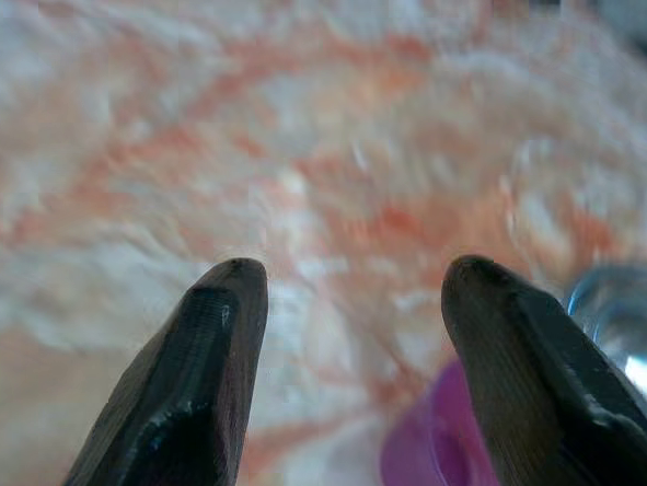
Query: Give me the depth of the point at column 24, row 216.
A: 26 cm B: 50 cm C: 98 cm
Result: A: 26 cm
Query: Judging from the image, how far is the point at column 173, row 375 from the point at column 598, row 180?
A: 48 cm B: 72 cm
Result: A: 48 cm
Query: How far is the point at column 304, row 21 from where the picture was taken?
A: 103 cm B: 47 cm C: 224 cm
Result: B: 47 cm
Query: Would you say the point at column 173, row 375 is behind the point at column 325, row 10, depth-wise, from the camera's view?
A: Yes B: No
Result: B: No
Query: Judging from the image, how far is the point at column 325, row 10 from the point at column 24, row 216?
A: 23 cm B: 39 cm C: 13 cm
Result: B: 39 cm
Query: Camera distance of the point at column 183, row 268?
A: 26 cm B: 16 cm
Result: A: 26 cm
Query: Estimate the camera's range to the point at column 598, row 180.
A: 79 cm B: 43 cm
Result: B: 43 cm
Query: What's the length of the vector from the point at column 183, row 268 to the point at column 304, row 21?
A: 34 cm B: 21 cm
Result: A: 34 cm
